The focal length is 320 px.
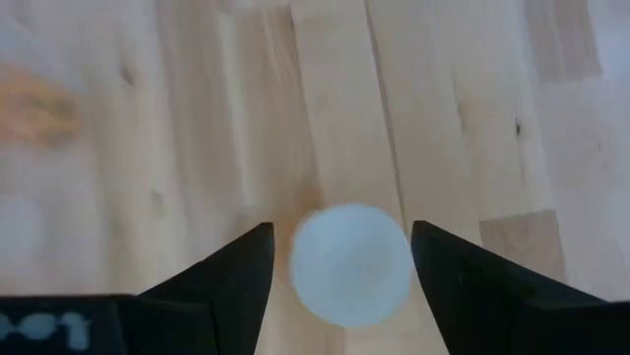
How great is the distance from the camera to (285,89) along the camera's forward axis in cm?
18.7

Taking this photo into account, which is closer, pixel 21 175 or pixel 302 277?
pixel 302 277

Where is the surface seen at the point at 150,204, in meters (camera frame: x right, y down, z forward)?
(-0.096, 0.014, 0.183)

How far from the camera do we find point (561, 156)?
7.33 inches

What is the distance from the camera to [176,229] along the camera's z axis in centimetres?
18.2

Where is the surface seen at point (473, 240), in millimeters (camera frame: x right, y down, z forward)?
(91, 34, 183)

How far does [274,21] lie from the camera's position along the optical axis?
0.189 metres

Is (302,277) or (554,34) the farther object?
(554,34)

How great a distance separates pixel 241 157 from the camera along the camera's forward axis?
0.185 m

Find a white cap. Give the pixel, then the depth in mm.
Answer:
[349,265], 118 mm

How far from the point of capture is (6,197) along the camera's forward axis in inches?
7.16

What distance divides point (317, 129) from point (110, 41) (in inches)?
5.26

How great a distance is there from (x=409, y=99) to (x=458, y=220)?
3.00 inches

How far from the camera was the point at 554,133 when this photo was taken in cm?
18.7

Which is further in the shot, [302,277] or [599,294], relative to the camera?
[599,294]

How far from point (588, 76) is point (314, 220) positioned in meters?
0.194

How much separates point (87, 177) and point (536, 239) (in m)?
0.264

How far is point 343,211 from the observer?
119 mm
